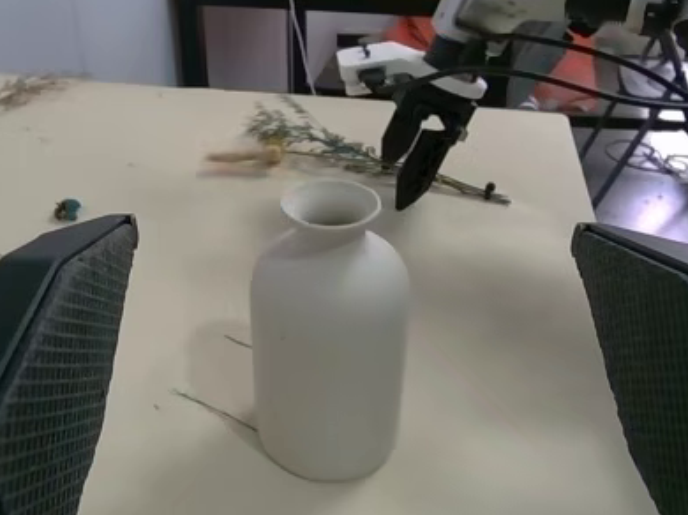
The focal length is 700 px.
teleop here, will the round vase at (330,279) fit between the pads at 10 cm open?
Yes
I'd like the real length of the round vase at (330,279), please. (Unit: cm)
13.9
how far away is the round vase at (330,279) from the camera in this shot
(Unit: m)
0.299
